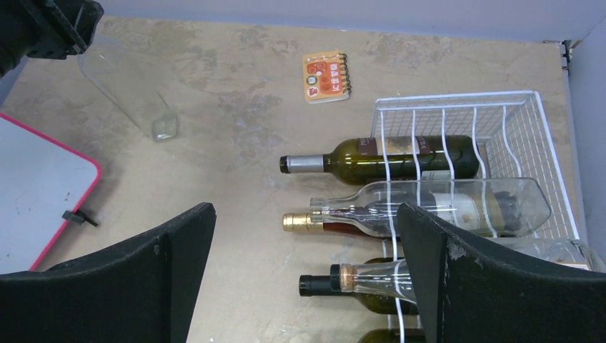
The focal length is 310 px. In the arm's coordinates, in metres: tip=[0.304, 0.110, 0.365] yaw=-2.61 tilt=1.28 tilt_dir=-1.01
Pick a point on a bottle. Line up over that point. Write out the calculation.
Bottle: at (497, 207)
Spot straight below the gripper: (331, 273)
Offset right in the image ~ 0.209 m
Offset up in the image ~ 0.063 m
Image right, in the arm's axes = (cos(yaw), sin(yaw)) = (cos(-2.61), sin(-2.61)) = (-0.862, -0.507)
Image up, in the arm's axes = (-sin(yaw), cos(yaw)) = (0.507, -0.862)
Move = offset right * image right + offset up * image up = 0.209 * (-0.862, -0.507) + 0.063 * (0.507, -0.862) = (-0.148, -0.160) m
Goal = tip + move = (0.304, 0.110) + (-0.148, -0.160) = (0.156, -0.050) m
Distance to move = sqrt((-0.148)**2 + (-0.160)**2) = 0.218 m
Lined up already (within 0.02 m)? 0.218 >= 0.02, so no
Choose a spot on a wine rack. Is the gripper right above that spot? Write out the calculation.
Wine rack: at (499, 117)
Spot straight below the gripper: (331, 273)
Offset right in the image ~ 0.248 m
Offset up in the image ~ 0.197 m
Image right, in the arm's axes = (cos(yaw), sin(yaw)) = (cos(-2.61), sin(-2.61)) = (-0.862, -0.507)
Image up, in the arm's axes = (-sin(yaw), cos(yaw)) = (0.507, -0.862)
Move = offset right * image right + offset up * image up = 0.248 * (-0.862, -0.507) + 0.197 * (0.507, -0.862) = (-0.114, -0.296) m
Goal = tip + move = (0.304, 0.110) + (-0.114, -0.296) = (0.190, -0.186) m
Distance to move = sqrt((-0.114)**2 + (-0.296)**2) = 0.317 m
Lined up (within 0.02 m)? 0.317 >= 0.02, so no
